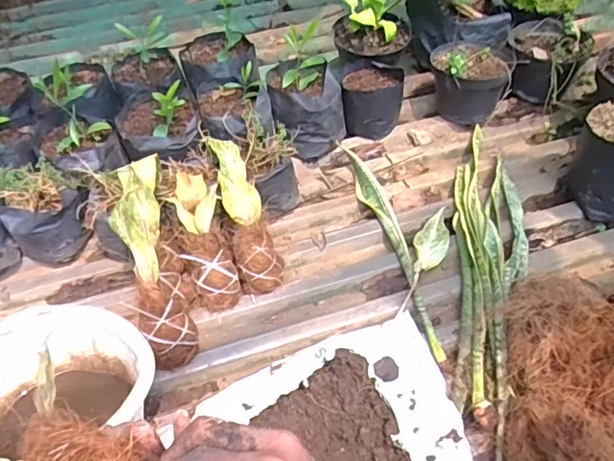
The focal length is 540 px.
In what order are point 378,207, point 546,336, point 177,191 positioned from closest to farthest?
point 546,336 → point 177,191 → point 378,207

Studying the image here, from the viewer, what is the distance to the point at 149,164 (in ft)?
2.896

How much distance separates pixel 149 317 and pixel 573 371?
593 mm

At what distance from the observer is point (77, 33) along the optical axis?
147.7 centimetres

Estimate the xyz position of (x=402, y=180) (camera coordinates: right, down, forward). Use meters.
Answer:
(0.188, -0.098, 1.061)

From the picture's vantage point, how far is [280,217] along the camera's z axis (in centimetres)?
100.8

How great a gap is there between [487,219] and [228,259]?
0.465m

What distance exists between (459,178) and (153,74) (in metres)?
0.652

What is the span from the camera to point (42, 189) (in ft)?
3.052

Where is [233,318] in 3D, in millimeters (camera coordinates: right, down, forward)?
(-122, 145, 885)

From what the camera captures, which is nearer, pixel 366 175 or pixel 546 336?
pixel 546 336

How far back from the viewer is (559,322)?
73.9 centimetres

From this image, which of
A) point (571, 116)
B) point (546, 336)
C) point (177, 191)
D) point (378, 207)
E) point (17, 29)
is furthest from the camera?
point (17, 29)

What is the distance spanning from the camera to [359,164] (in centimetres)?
106.3

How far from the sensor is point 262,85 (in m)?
1.063

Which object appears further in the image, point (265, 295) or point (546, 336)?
point (265, 295)

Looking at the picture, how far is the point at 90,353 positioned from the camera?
2.418 feet

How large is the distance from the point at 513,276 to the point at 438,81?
48.7 centimetres

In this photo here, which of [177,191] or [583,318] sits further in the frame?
[177,191]

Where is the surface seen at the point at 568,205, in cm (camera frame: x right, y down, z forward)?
(47.9, -4.5, 98.3)

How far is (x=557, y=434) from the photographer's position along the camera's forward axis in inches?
24.49

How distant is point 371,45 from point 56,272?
2.598 ft

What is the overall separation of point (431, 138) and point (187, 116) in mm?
512
